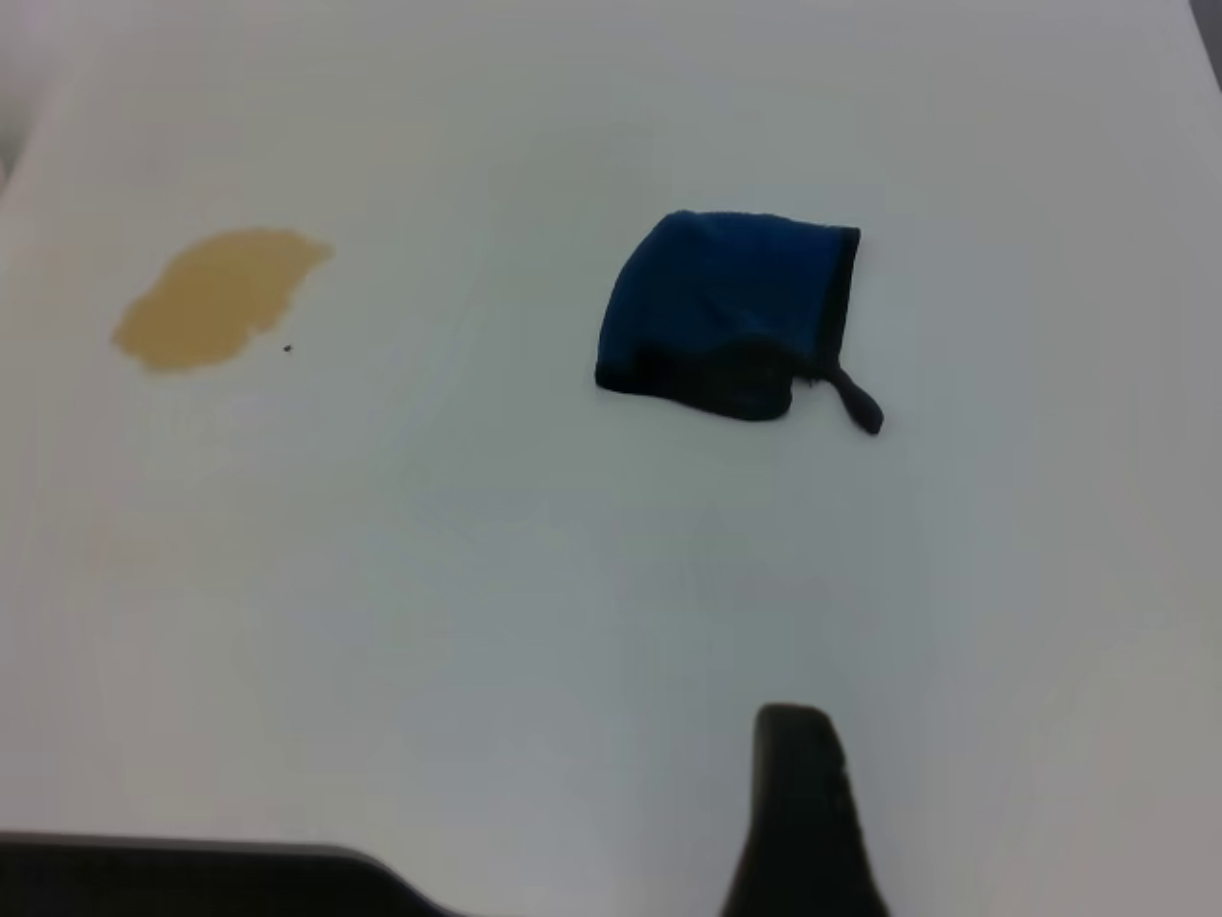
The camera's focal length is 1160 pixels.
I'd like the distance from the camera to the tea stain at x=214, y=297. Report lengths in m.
About 0.616 m.
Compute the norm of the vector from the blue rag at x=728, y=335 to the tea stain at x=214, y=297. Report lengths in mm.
About 270 mm.
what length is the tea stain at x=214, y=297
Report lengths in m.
About 0.107 m.
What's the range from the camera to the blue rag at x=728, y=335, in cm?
About 59.3 cm.
